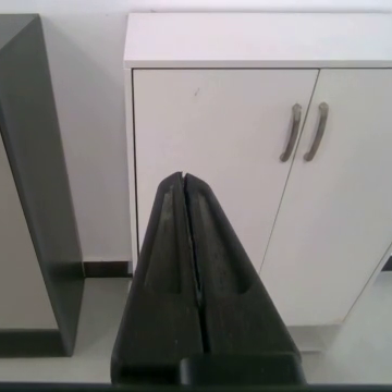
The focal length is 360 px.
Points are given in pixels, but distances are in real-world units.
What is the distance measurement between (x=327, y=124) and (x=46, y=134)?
47.4cm

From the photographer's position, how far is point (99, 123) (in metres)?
0.74

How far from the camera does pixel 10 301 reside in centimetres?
67.5

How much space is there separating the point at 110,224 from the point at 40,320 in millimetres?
294

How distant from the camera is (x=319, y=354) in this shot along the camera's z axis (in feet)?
3.06

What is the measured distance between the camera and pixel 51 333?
77.3 centimetres

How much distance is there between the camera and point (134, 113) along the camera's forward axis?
18.02 inches

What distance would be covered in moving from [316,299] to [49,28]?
0.75 meters

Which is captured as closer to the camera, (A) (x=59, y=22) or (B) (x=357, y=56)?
(B) (x=357, y=56)

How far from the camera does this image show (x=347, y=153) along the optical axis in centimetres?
54.6

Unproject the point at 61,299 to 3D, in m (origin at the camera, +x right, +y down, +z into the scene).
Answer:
(-0.294, 0.228, 0.741)

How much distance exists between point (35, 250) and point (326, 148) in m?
0.50

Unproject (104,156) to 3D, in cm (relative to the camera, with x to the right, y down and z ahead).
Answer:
(-21.0, -9.0, 78.9)

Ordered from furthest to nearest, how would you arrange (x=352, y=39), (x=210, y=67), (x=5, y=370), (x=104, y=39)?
(x=5, y=370), (x=104, y=39), (x=352, y=39), (x=210, y=67)

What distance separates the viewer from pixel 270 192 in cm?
57.3

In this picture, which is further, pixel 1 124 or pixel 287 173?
pixel 287 173

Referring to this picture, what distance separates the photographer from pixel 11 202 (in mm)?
524

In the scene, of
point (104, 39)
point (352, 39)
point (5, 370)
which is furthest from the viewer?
point (5, 370)

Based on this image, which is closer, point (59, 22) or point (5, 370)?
point (59, 22)

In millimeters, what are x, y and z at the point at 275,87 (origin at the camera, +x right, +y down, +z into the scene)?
(100, -137, 465)

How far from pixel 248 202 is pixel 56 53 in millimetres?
447

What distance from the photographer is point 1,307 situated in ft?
2.25

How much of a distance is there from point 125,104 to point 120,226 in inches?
20.90
